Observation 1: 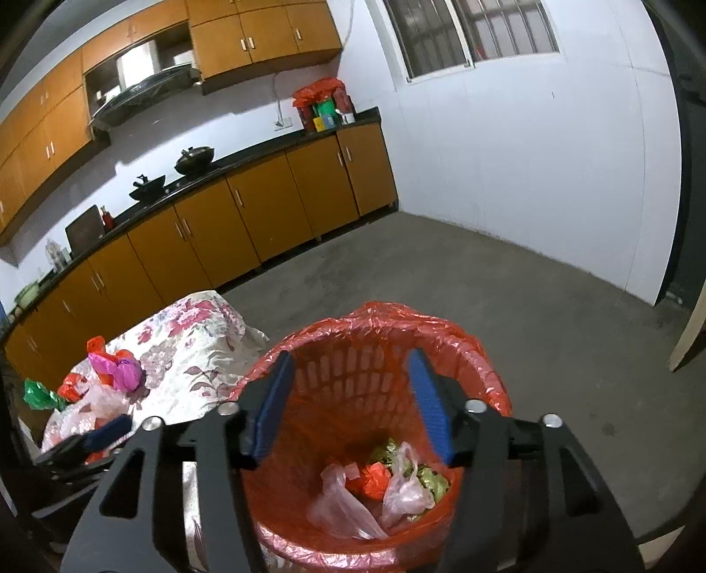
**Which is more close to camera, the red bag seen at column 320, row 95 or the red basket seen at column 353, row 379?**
The red basket

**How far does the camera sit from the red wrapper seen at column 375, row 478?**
0.34 m

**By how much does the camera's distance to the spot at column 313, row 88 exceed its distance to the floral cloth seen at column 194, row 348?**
1.41 m

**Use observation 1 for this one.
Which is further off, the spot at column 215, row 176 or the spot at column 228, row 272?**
The spot at column 228, row 272

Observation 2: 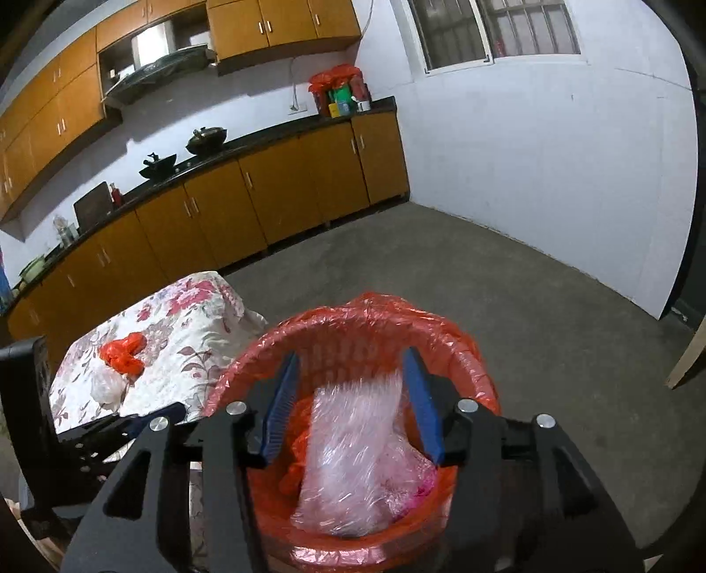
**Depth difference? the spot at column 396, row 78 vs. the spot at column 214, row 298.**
1.01 m

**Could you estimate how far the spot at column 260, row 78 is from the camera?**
1.65 m

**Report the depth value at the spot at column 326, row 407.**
0.33 m

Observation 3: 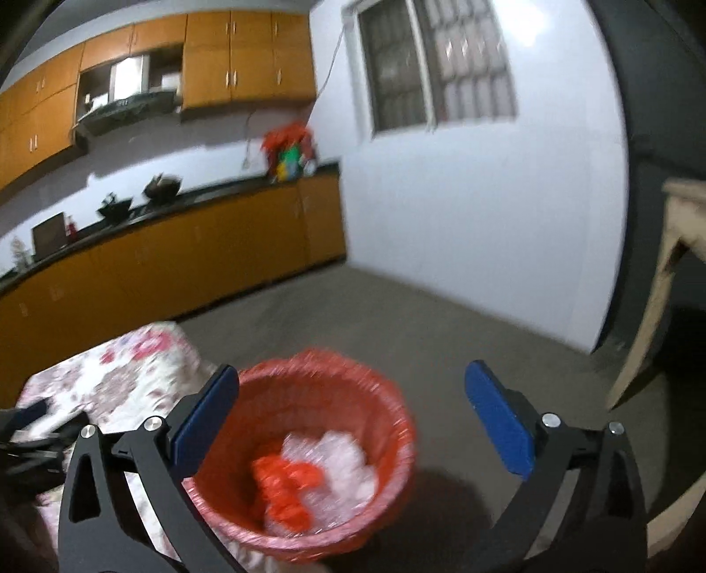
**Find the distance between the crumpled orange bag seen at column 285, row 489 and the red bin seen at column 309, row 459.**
0.09 m

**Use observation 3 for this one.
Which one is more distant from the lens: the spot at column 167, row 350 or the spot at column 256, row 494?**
The spot at column 167, row 350

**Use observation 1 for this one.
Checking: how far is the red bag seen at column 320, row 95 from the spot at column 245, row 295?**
1.65 m

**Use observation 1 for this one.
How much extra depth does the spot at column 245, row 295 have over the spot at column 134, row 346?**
1.19 m

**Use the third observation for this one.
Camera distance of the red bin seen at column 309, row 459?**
0.36 m

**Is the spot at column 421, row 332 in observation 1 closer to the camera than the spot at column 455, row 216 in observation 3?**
Yes

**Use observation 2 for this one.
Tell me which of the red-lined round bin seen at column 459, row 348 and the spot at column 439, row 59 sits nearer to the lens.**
The red-lined round bin seen at column 459, row 348

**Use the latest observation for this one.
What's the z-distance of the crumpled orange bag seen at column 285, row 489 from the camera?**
0.28 m

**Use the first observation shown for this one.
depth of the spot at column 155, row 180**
1.40 m

